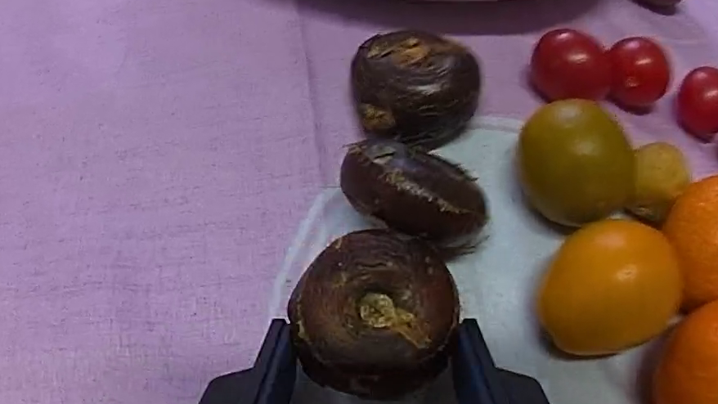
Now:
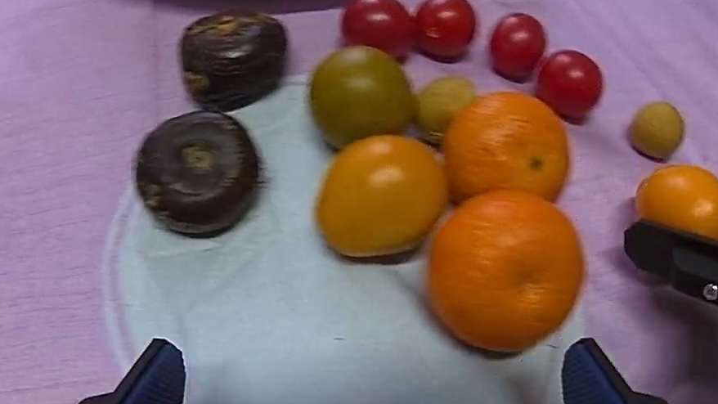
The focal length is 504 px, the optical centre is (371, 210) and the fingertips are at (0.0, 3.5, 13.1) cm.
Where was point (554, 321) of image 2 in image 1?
out of view
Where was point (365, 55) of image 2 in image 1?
[581, 111]
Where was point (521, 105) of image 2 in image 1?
out of view
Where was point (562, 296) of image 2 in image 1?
out of view
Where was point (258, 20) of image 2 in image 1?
[449, 49]
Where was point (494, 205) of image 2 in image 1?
out of view
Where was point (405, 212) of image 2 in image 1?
[648, 316]
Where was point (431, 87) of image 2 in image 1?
[647, 158]
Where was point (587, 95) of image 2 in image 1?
out of view
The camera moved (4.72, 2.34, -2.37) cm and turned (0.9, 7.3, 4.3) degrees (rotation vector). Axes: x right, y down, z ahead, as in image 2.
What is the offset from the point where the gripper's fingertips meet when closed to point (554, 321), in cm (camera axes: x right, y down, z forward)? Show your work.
Same point in image 1: out of view, so can't triangulate
Depth ~ 12.5 cm
Right of the camera ~ 4.8 cm
Down from the camera ~ 3.0 cm
Offset = (right, down, depth) - fingertips = (4.8, 3.0, 12.5) - (0.0, 3.5, 13.1) = (4.8, -0.5, -0.6) cm
Is that point where the fingertips would close? maybe
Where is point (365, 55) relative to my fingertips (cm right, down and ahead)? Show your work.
Same point in image 1: (581, 111)
Lens distortion: too large to triangulate
Depth ~ 16.9 cm
Right of the camera ~ -0.2 cm
Down from the camera ~ -5.4 cm
Offset = (right, down, depth) - fingertips = (-0.2, -5.4, 16.9) - (0.0, 3.5, 13.1) = (-0.2, -8.9, 3.8) cm
Is that point where the fingertips would close? no
